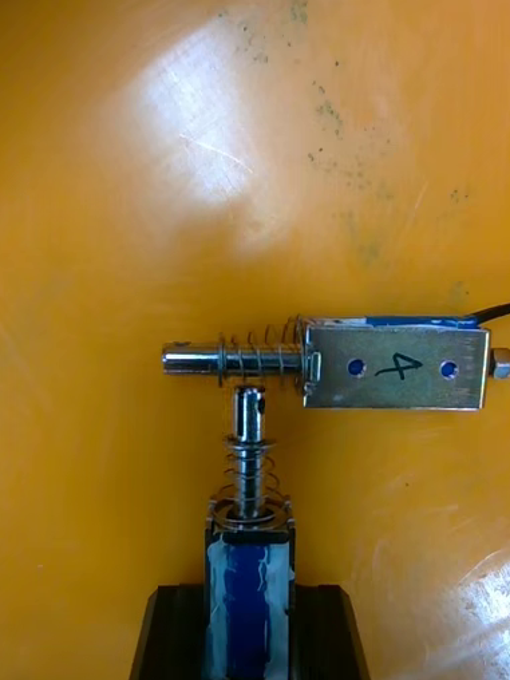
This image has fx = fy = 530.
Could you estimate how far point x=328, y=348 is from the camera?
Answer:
Its depth is about 8.2 cm.
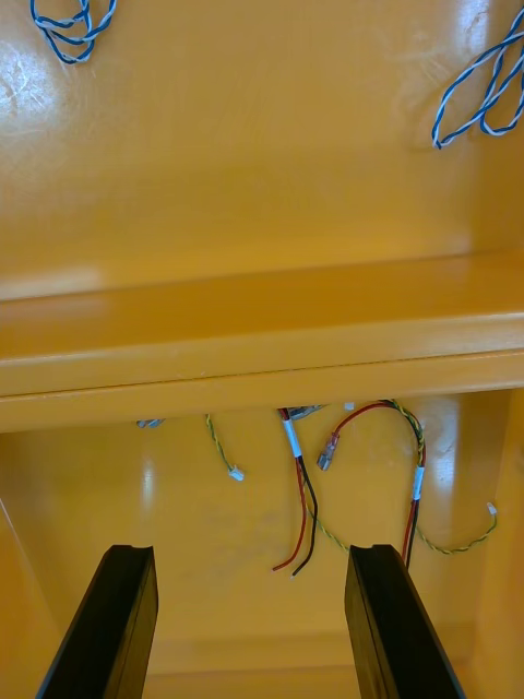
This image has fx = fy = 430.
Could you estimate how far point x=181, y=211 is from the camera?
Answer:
Its depth is about 19.2 cm.
